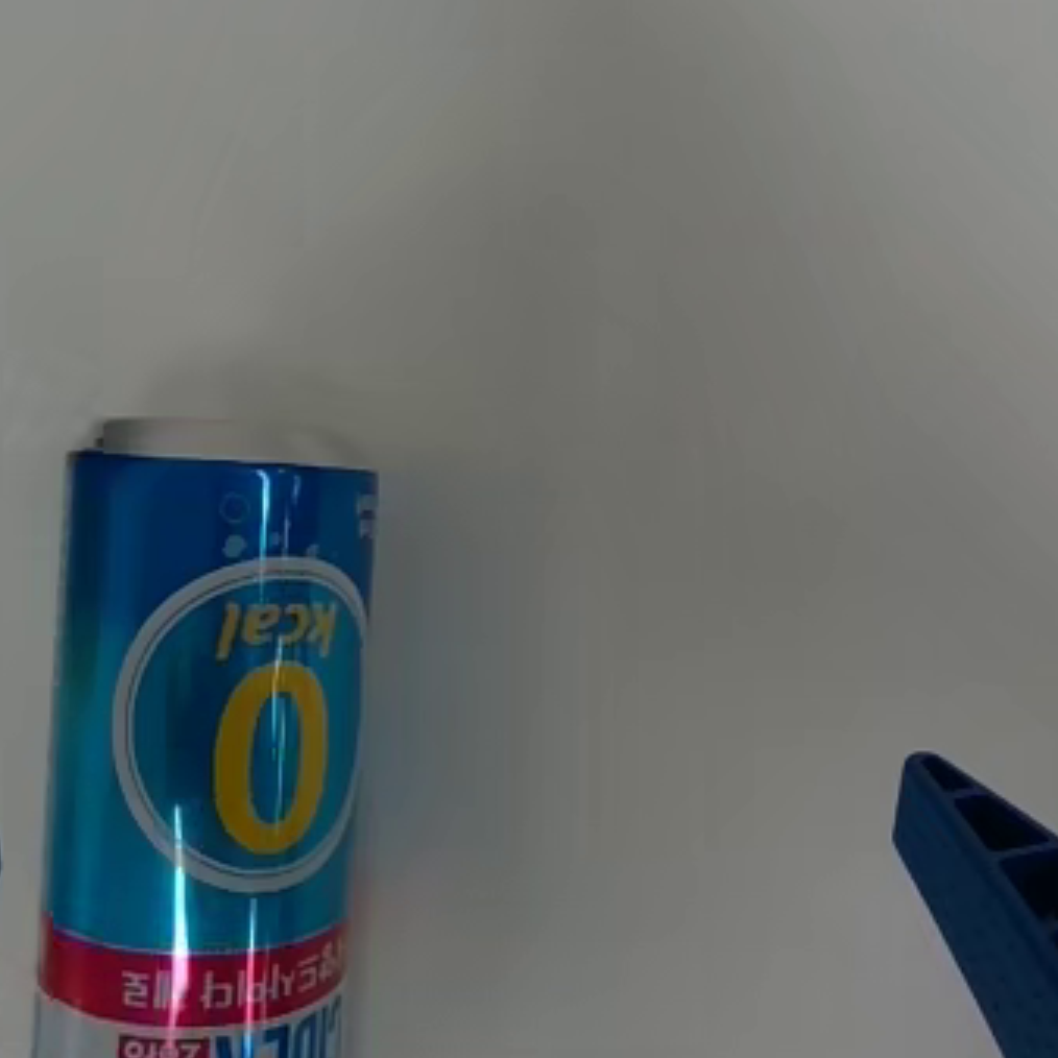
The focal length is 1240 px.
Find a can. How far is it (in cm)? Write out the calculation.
Pixel: (205, 856)
Opposite edges: (44, 852), (353, 872)
Size in pixels = √((353 − 44)² + (872 − 852)²) = 310 px
Real size ≈ 5.0 cm
Distance from the camera = focal length × real size / size in pixels = 1240 × 5.0 / 310 = 20.0 cm
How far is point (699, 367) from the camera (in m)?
0.22
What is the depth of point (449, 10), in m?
0.23
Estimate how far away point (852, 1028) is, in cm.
20.9
